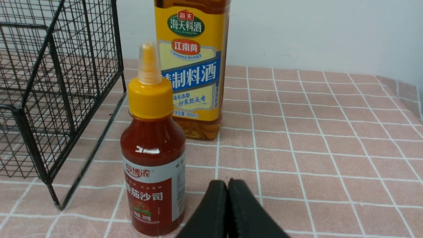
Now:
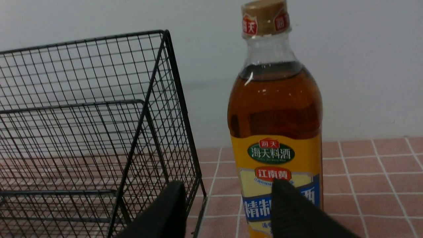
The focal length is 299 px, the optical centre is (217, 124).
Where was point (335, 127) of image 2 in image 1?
[246, 53]
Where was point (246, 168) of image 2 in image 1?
[165, 40]
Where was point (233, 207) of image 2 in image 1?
hidden
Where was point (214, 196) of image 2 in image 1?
hidden
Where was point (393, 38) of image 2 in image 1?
out of view
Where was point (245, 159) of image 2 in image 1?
[165, 31]
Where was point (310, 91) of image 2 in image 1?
out of view
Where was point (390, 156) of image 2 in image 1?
[282, 81]
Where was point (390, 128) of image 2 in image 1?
[287, 61]
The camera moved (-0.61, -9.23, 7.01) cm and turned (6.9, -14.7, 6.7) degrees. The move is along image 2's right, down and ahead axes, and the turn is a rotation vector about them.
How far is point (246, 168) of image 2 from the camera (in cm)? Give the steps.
In image 1: (165, 40)
Lens distortion: small
Without the rotation = (165, 40) rotated by (-6.9, 14.7, -6.7) degrees = (236, 81)
Parallax in y = 81 − 168 = -87 px
Pixels from centre = 81 − 124 = -43 px
Depth = (focal length × move down − pixels from centre × move ahead) ÷ parallax = (299 × (-9.23) − (-43) × 7.01) ÷ (-87) = (-2759.77 − (-301.43)) ÷ (-87) = -2458.34 ÷ (-87) = 28.3 cm
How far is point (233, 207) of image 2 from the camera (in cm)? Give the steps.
In image 1: hidden, so can't triangulate
Depth ≈ 43.6 cm
